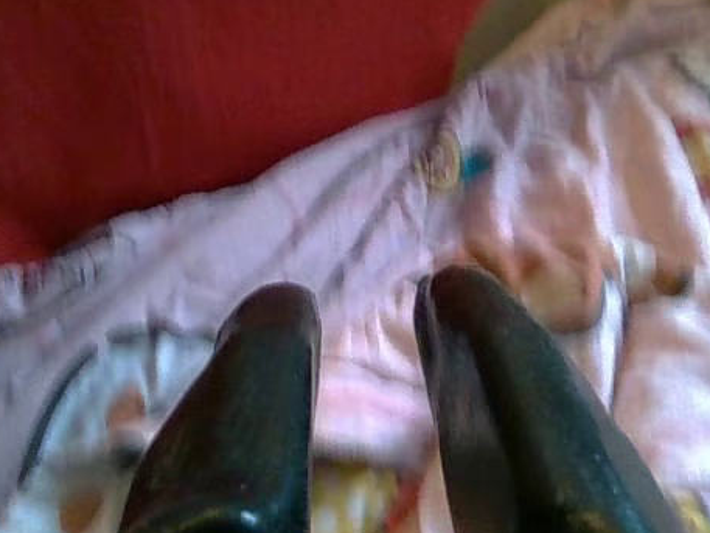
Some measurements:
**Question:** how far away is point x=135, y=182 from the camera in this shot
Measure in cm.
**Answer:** 48.9 centimeters

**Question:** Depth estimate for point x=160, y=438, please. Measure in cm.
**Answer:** 6.6 centimeters

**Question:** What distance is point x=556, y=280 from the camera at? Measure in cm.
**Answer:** 38.9 centimeters

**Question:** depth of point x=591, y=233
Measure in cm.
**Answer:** 52.0 centimeters

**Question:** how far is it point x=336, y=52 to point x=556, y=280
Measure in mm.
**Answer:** 275 millimeters

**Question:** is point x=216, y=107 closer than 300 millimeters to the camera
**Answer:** Nope

